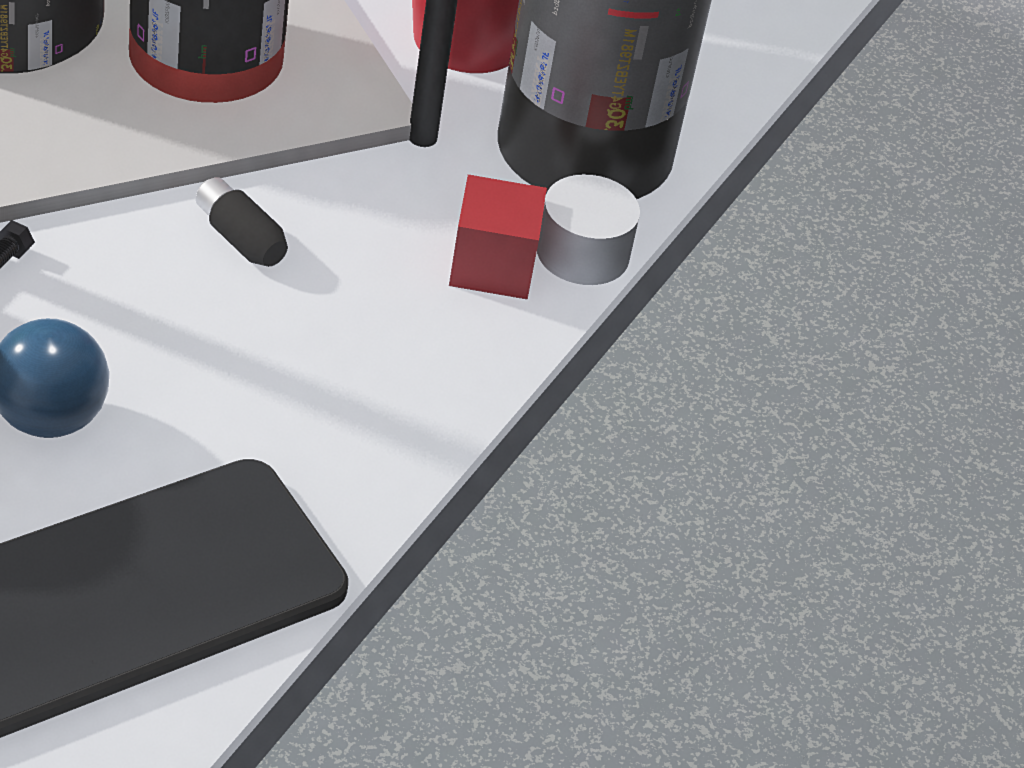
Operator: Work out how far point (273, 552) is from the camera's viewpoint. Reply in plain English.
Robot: The z-distance from the camera to point (273, 552) is 0.866 m.
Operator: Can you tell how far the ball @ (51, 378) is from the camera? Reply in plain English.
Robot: The ball @ (51, 378) is at a depth of 0.871 m.
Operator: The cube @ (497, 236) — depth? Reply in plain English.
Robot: As far as I can tell, the cube @ (497, 236) is 0.965 m from the camera.
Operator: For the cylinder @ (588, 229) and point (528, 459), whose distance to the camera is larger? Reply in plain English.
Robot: Out of the cylinder @ (588, 229) and point (528, 459), the one further from the camera is point (528, 459).
